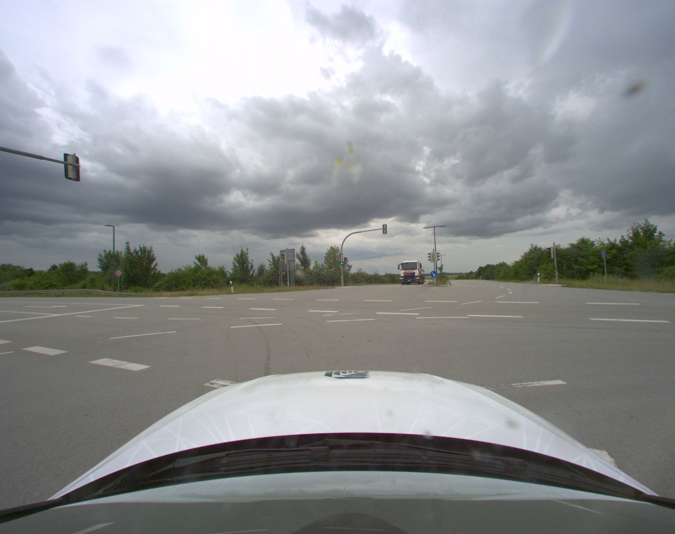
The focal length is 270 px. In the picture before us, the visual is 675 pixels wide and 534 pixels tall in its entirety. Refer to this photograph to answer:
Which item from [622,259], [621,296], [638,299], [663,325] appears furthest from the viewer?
[622,259]

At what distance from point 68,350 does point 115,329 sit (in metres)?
2.40

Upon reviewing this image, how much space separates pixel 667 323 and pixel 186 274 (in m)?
35.6

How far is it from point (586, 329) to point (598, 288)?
14.7 metres

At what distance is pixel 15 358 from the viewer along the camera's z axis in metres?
5.61

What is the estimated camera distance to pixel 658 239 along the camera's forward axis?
71.6ft

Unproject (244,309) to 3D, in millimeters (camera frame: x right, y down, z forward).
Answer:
(-4109, 1844, 12108)

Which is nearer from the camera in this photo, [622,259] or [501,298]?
[501,298]

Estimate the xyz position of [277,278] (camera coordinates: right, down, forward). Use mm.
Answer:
(-7543, 1488, 34384)

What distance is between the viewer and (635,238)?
2356 cm

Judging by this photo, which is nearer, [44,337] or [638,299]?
[44,337]

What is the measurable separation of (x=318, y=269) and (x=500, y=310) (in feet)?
87.6

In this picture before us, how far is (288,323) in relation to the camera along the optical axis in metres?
8.13

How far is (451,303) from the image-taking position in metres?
11.4

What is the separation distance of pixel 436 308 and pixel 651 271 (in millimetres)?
25455

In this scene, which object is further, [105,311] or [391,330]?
[105,311]

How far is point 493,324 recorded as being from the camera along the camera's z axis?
689 centimetres

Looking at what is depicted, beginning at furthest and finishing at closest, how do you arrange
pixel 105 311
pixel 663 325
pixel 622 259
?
pixel 622 259
pixel 105 311
pixel 663 325

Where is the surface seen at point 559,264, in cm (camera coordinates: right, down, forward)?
(2277, -30, 2722)

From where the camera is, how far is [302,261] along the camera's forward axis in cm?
3629

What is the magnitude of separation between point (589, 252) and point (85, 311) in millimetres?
39059

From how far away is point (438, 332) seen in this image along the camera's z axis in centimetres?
622

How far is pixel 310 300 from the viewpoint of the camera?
49.4 ft
